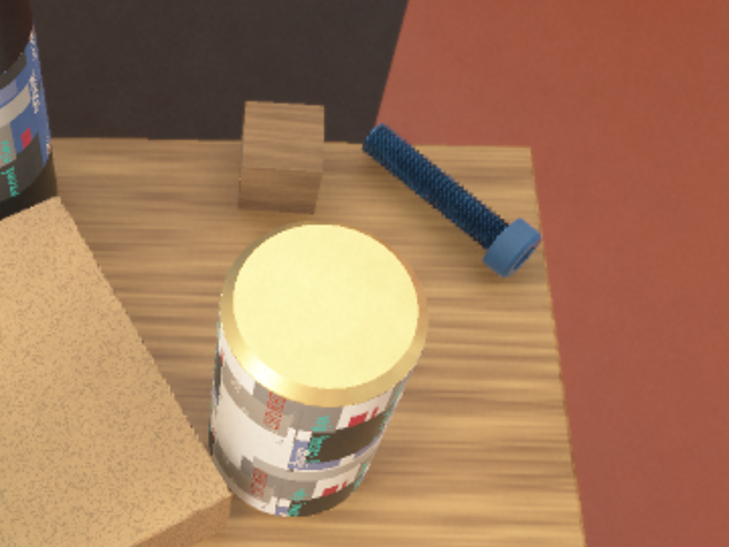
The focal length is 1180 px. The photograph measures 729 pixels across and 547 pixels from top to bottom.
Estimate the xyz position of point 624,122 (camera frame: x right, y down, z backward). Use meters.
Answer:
(0.302, -0.177, -1.472)

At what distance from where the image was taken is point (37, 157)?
466 millimetres

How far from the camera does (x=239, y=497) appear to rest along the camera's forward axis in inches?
18.05

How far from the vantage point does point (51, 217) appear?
46.4cm

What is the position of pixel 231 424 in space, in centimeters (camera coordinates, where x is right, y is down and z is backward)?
(-4.6, 5.2, -40.8)

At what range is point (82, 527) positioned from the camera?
406 mm

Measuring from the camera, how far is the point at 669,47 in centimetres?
153.8

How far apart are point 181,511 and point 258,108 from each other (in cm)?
18.7

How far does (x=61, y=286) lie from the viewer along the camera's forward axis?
0.450 m

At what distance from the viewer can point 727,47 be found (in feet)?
5.085

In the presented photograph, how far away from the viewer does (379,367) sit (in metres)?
0.366

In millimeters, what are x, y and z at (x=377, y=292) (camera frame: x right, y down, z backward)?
(4, 6, -378)

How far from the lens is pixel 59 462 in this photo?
416 mm

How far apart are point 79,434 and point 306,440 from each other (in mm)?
92
